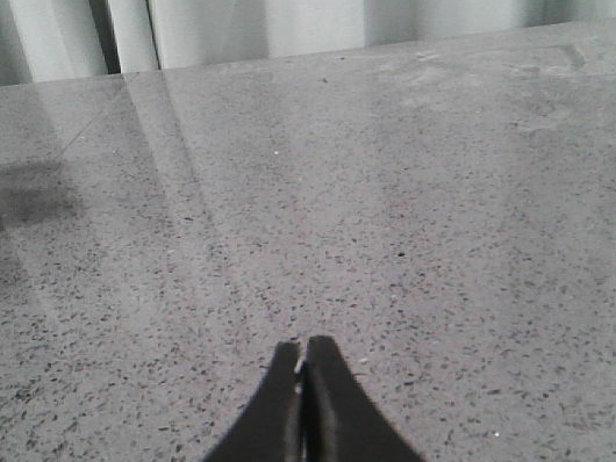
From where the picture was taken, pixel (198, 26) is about 619 millimeters away.
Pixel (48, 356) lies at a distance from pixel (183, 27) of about 462 millimeters.
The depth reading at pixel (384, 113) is 452 millimeters.
